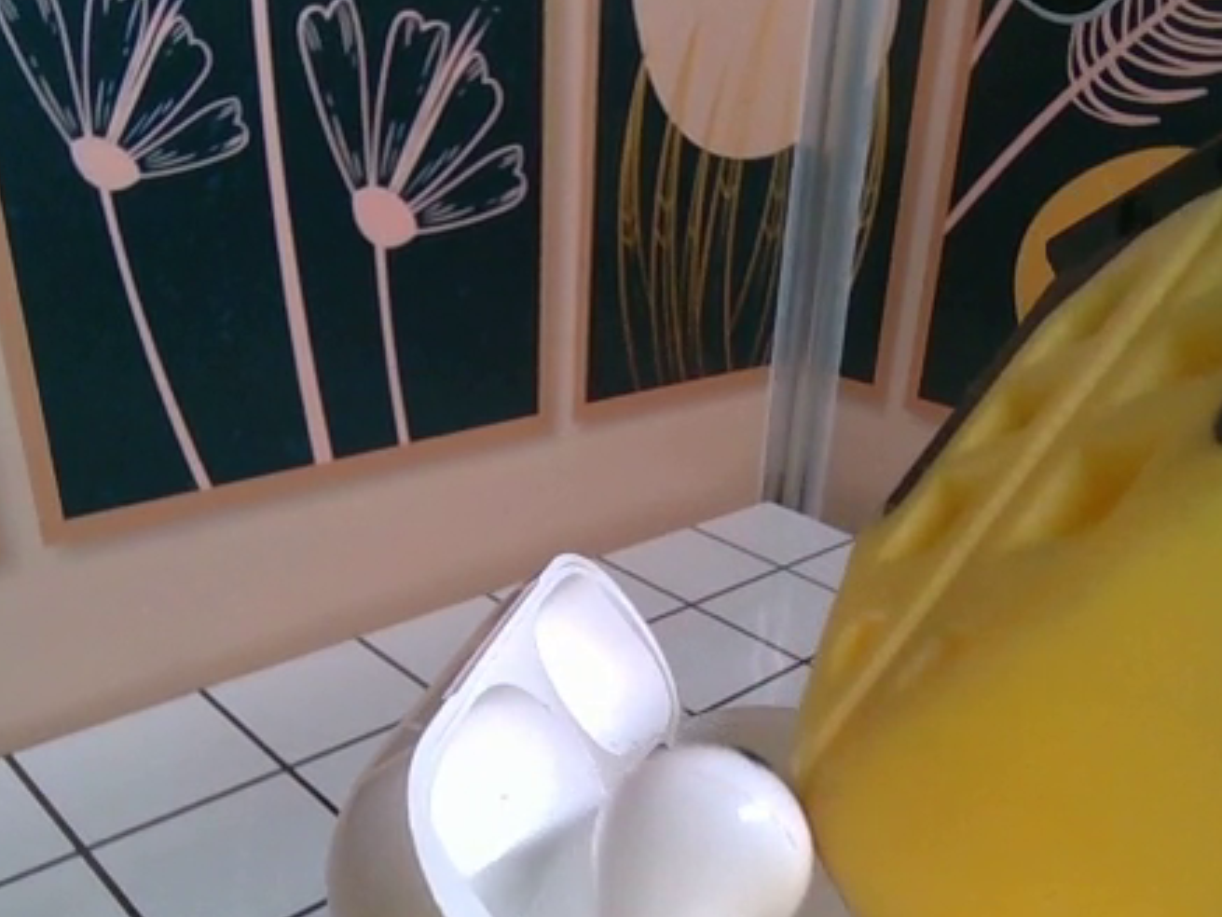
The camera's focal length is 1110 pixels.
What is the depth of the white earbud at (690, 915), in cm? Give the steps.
Real size ≈ 1.3 cm
Edges: (599, 915), (792, 915)
Apparent size = 792 - 599 = 193 px
Depth = focal length · real size / apparent size = 1110 · 1.3 / 193 = 7.5 cm
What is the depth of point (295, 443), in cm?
62.5
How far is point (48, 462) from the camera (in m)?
0.531
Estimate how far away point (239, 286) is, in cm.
57.0
